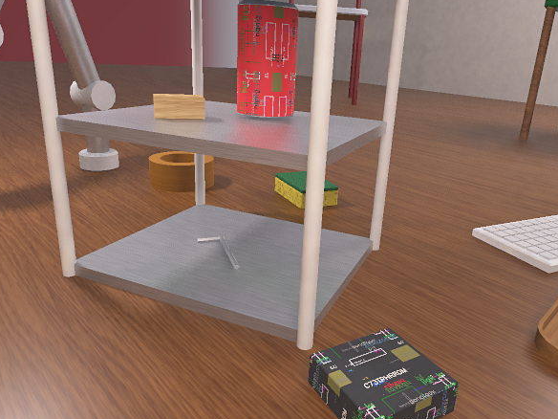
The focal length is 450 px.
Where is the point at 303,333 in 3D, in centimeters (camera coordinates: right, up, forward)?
(2.1, -10.7, 38.8)

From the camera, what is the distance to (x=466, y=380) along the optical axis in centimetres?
35.9

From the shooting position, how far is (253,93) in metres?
0.492

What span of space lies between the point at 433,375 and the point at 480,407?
0.159 feet

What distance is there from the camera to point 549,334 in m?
0.417

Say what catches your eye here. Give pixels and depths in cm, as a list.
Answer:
- hex key [225, 246]: 55.2 cm
- box [381, 385]: 31.3 cm
- can [267, 59]: 47.8 cm

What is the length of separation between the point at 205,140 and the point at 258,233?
241 millimetres

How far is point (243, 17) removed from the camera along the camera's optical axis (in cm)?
47.6

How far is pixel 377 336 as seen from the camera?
14.50 inches

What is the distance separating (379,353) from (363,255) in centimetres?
21.6

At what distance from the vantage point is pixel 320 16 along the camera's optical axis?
1.001 feet

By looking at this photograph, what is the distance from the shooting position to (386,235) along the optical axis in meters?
0.647

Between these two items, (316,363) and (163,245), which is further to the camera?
(163,245)

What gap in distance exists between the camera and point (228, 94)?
98.19 inches

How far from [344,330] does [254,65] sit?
288 millimetres

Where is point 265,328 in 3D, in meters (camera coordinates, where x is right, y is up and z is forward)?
(-0.012, -0.109, 0.415)
